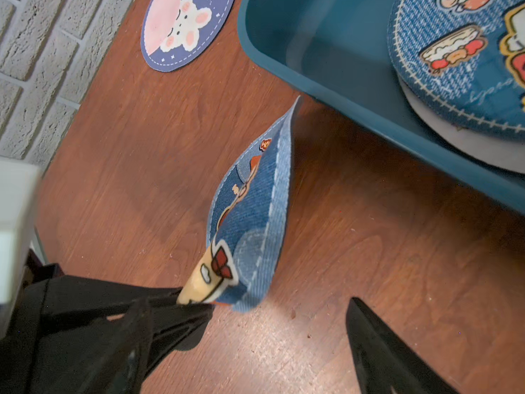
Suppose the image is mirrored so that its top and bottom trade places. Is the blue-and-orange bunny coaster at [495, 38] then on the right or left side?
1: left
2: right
2
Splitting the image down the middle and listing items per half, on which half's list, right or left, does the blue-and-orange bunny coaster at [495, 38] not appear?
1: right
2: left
2
